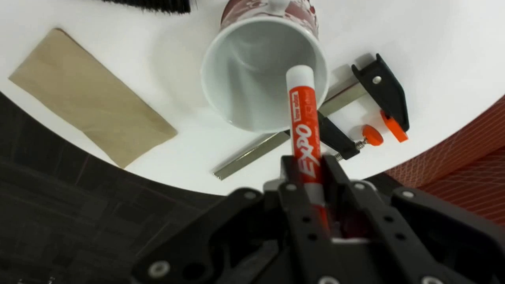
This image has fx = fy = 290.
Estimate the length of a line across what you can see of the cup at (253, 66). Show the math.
Physical size ≈ 8.0 cm
Edges: (201, 66), (327, 66)
Apparent size = 327 - 201 = 126 px
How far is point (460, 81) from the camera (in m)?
0.293
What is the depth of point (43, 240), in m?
2.195
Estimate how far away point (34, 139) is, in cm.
147.1
